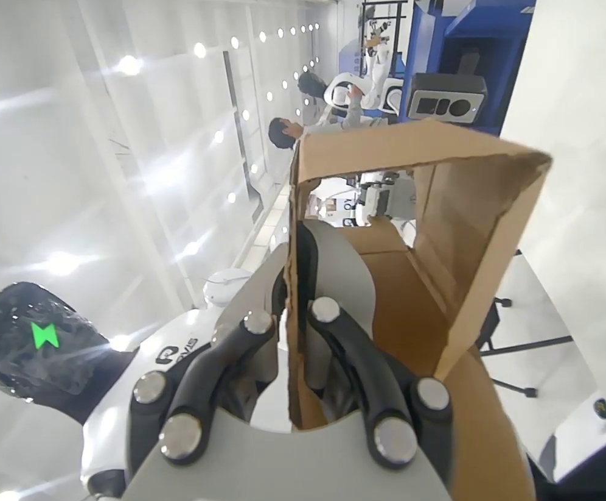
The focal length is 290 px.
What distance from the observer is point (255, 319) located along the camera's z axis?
0.086 m

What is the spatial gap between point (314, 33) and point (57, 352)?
8005mm

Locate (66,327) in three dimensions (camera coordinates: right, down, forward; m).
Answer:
(-0.398, 0.132, 0.458)

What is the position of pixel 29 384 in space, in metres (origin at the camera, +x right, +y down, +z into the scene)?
(-0.424, 0.211, 0.408)

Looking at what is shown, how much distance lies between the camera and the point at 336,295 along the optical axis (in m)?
0.098

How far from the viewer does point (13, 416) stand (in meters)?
2.571

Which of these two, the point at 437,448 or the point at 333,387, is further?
the point at 333,387

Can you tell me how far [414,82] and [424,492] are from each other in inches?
12.33

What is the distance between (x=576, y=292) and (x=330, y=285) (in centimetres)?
46.6

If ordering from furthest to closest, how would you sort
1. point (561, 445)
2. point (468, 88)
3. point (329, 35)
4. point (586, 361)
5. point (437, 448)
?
point (329, 35) → point (561, 445) → point (586, 361) → point (468, 88) → point (437, 448)

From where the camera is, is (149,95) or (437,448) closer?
(437,448)

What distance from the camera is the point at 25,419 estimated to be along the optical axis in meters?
2.655

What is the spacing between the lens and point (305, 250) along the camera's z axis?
116 mm

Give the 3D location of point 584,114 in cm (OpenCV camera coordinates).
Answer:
(38.6, -18.5, 39.3)

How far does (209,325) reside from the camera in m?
0.471

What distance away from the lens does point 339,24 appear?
240.27 inches

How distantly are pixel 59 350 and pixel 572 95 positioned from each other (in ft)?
2.872

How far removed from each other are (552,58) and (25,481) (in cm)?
473.3

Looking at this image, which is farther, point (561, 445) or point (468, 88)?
point (561, 445)

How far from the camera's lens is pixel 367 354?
0.076m

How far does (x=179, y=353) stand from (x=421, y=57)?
46.65 inches

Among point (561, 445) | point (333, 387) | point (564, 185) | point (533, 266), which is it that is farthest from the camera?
point (561, 445)

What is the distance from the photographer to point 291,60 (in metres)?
6.658
